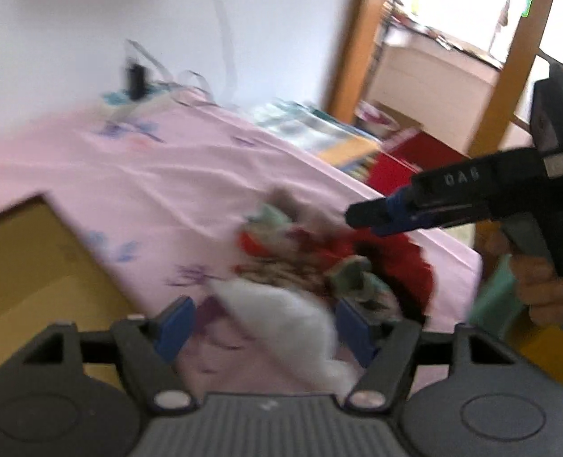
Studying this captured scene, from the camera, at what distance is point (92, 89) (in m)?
0.580

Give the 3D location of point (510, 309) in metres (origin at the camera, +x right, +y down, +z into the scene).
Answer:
(0.809, 0.290, 0.947)

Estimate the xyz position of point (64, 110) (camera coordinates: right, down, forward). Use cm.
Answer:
(-44.6, -24.2, 55.0)

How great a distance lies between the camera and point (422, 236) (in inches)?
18.26

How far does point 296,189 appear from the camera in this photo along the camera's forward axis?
487 mm

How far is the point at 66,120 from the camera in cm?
52.4

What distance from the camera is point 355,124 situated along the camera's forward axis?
6.300 feet

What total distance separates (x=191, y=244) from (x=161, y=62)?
558mm

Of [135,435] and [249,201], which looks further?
[249,201]

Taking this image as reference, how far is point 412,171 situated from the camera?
0.610m

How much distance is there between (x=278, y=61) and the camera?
1.049 m

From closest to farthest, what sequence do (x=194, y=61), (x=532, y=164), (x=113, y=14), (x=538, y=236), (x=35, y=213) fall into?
(x=532, y=164)
(x=538, y=236)
(x=35, y=213)
(x=113, y=14)
(x=194, y=61)

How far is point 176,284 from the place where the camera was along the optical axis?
32.5 centimetres

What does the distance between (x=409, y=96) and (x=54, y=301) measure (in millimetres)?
2539

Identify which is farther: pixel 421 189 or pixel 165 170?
pixel 165 170

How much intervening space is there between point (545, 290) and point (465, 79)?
7.788 feet

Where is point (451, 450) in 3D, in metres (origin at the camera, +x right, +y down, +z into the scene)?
(0.029, 0.037, 0.041)

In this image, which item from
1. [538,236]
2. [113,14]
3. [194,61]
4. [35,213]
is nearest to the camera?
[538,236]

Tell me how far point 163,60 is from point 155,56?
0.094ft

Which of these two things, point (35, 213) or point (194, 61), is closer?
point (35, 213)

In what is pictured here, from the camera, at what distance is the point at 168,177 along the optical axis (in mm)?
451

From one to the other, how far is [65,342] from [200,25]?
0.853 m

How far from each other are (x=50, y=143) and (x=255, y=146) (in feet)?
1.205
